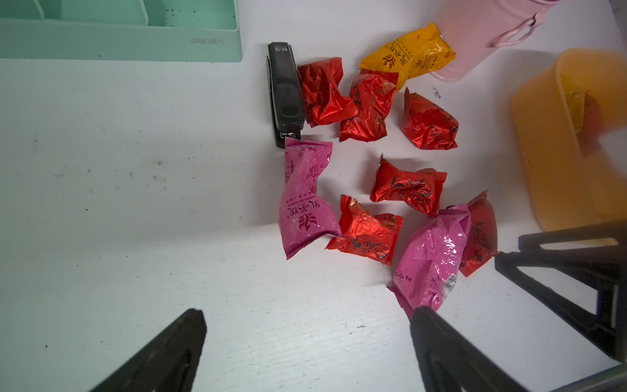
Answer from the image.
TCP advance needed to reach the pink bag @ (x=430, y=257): 103 mm
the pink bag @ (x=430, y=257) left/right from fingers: 117 mm to the right
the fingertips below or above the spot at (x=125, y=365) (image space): above
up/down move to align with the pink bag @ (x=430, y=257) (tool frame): 62 mm down
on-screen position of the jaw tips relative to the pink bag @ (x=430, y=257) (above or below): below
